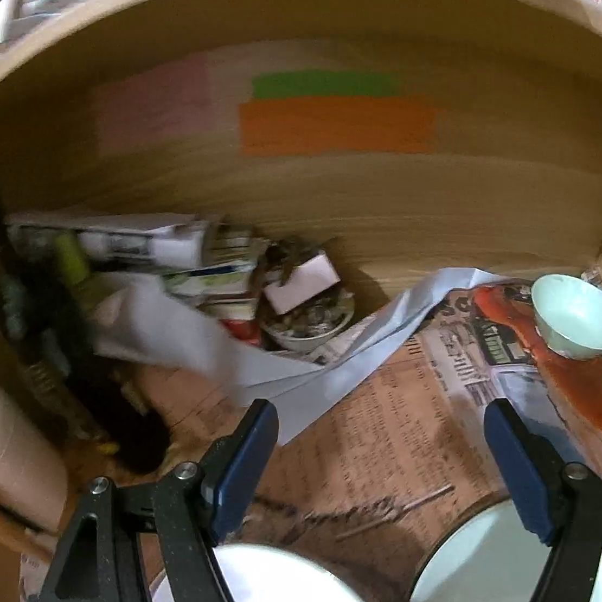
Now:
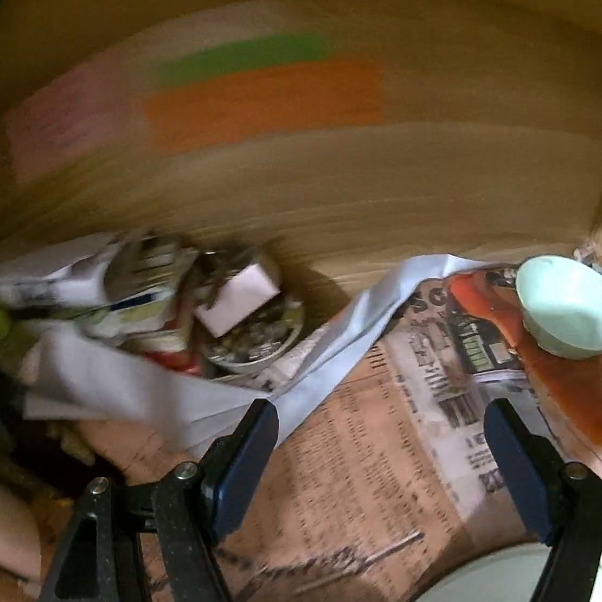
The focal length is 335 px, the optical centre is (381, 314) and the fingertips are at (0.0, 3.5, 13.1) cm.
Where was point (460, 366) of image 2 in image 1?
[483, 359]
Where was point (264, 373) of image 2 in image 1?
[318, 350]
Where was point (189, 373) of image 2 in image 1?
[250, 343]
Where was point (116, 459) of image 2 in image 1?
[171, 411]
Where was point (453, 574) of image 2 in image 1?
[479, 518]
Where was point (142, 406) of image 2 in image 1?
[207, 365]
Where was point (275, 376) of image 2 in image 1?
[328, 352]
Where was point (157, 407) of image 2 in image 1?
[220, 368]
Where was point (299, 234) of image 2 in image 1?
[354, 237]
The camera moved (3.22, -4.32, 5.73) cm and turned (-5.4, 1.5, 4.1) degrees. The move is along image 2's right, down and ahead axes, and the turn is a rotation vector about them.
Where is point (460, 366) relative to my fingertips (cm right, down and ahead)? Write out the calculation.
Same point in image 1: (483, 359)
Lens distortion: small
Without the rotation = (483, 359) rotated by (5.4, -1.5, -4.1) degrees = (475, 320)
Disparity in y = 320 - 366 = -46 px
Pixels from centre = 320 - 314 = 6 px
Depth = (focal length · move down - pixels from centre · move ahead) / disparity = (335 · (-4.32) - 6 · 5.73) / (-46) = (-1447.2 - 34.38) / (-46) = -1481.58 / (-46) = 32.2 cm
Right of the camera ≈ 7.9 cm
Down from the camera ≈ 5.1 cm
From the fingertips = (right, down, depth) - fingertips = (7.9, 5.1, 32.2) - (0.0, 3.5, 13.1) = (7.9, 1.6, 19.1) cm
Between the fingers? no
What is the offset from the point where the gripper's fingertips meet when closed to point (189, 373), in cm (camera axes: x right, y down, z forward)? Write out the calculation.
Same point in image 1: (250, 343)
Lens distortion: too large to triangulate
Estimated depth ≈ 26.1 cm
Right of the camera ≈ -17.2 cm
Down from the camera ≈ 5.2 cm
From the fingertips = (right, down, depth) - fingertips = (-17.2, 5.2, 26.1) - (0.0, 3.5, 13.1) = (-17.2, 1.7, 13.0) cm
Between the fingers? no
